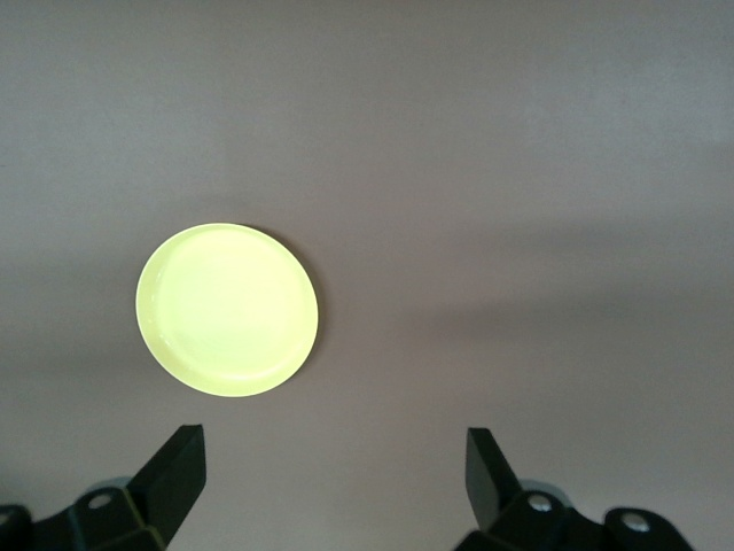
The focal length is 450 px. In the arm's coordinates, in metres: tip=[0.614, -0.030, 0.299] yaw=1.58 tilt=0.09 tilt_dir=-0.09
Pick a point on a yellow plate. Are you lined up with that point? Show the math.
Yellow plate: at (227, 310)
Where the gripper would land: (359, 275)
Offset right in the picture ~ -0.139 m
Offset up in the picture ~ -0.036 m
Picture right, in the arm's axes = (cos(yaw), sin(yaw)) = (cos(1.58), sin(1.58)) = (-0.009, 1.000)
Picture up, in the arm's axes = (-sin(yaw), cos(yaw)) = (-1.000, -0.009)
Move = offset right * picture right + offset up * picture up = -0.139 * (-0.009, 1.000) + (-0.036) * (-1.000, -0.009) = (0.037, -0.139) m
Target = tip + move = (0.614, -0.030) + (0.037, -0.139) = (0.651, -0.169) m
Distance to move = sqrt(0.037**2 + (-0.139)**2) = 0.144 m
Lined up (within 0.02 m)? 0.144 >= 0.02, so no
